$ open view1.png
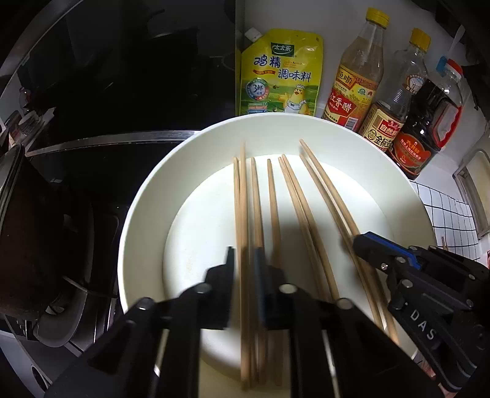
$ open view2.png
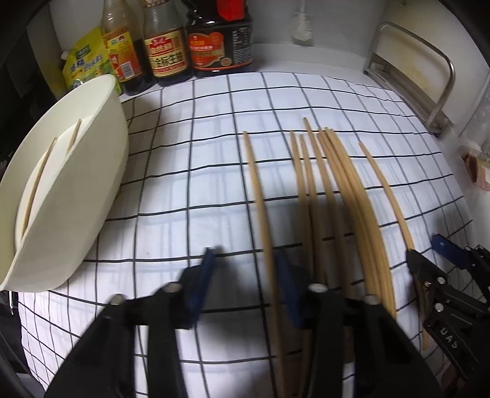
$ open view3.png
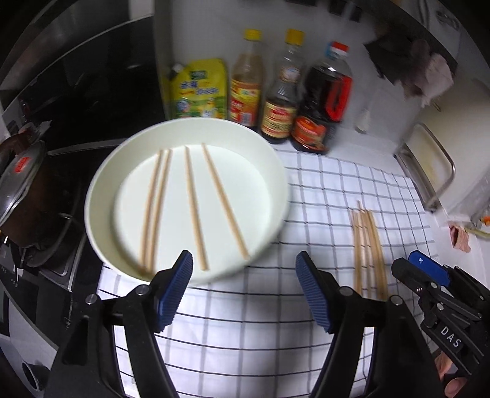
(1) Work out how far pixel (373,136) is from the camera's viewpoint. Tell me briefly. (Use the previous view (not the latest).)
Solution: Close to 181 millimetres.
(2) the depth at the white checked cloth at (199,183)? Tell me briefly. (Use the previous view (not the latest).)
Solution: Maybe 155 millimetres.
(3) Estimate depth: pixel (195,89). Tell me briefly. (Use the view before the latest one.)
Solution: Approximately 207 millimetres.
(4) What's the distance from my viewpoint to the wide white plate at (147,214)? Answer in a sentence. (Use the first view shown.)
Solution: The camera is 140 millimetres from the wide white plate at (147,214).
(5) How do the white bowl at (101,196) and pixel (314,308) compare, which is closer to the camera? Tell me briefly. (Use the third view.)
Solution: Pixel (314,308).
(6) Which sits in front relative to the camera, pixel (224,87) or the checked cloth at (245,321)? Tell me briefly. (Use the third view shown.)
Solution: The checked cloth at (245,321), by the look of it.
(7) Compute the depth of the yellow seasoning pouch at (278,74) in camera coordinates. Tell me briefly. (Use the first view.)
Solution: About 228 millimetres from the camera.
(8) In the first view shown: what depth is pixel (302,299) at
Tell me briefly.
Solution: Roughly 71 millimetres from the viewpoint.
